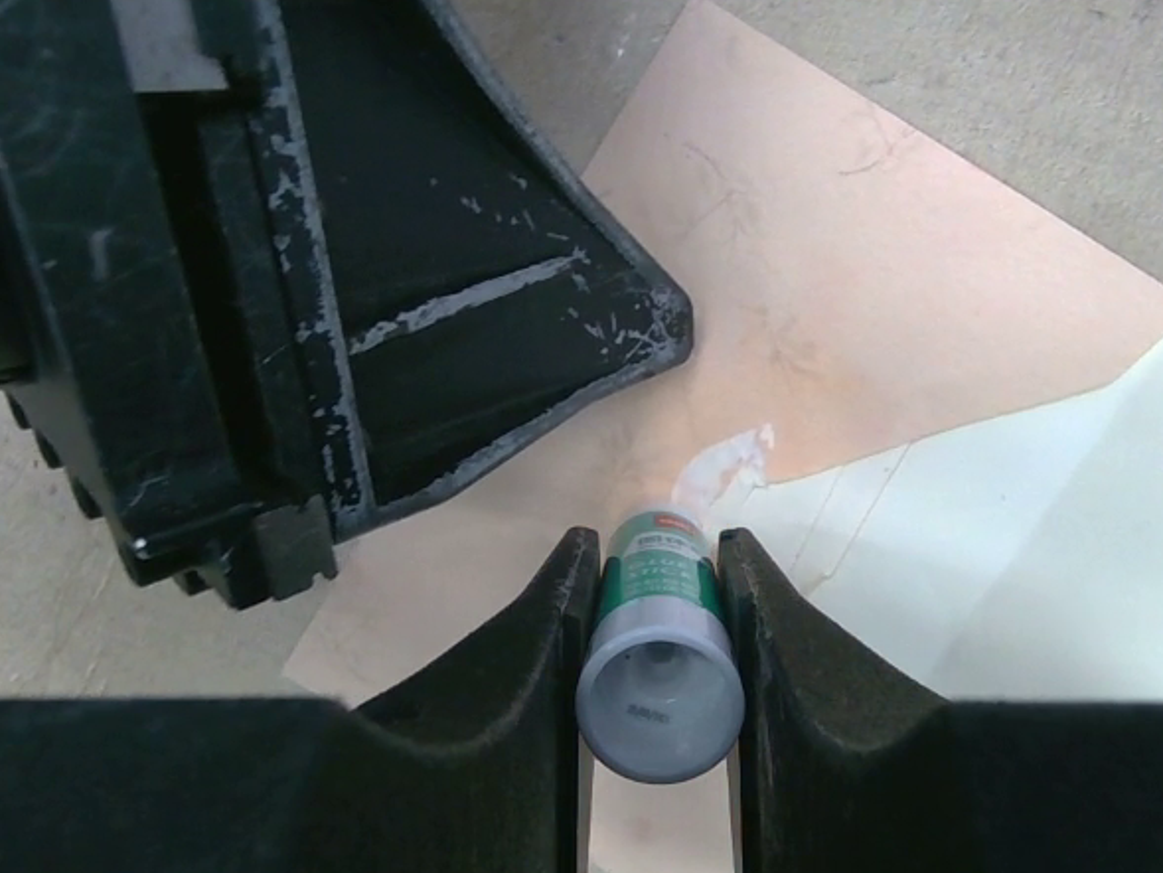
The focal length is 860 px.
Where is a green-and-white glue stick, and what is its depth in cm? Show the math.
Position in the image: (658, 696)
Edges: (584, 665), (726, 630)
Size in the image = √((726 - 584)² + (665 - 630)²) = 146 px
True size ≈ 1.8 cm
Distance from the camera = focal length · true size / size in the image = 860 · 1.8 / 146 = 10.6 cm
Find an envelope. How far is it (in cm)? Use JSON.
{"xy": [960, 409], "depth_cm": 16.8}
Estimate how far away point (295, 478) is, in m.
0.092
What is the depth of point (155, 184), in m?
0.070
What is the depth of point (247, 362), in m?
0.088
